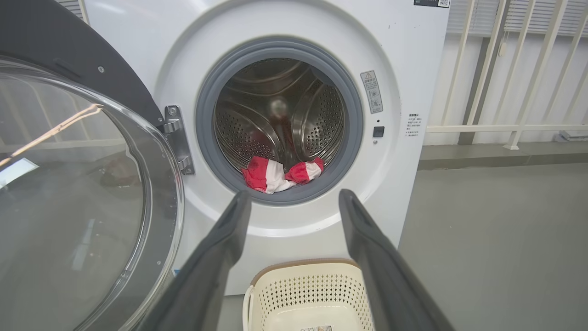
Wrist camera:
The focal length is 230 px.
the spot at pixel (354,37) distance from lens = 39 centimetres
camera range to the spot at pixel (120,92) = 30 centimetres
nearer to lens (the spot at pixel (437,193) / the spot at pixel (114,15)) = The spot at pixel (114,15)
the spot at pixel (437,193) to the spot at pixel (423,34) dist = 100 centimetres
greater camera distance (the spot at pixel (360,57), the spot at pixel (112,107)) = The spot at pixel (360,57)
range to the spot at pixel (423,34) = 38 centimetres
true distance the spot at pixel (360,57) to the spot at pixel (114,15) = 42 centimetres
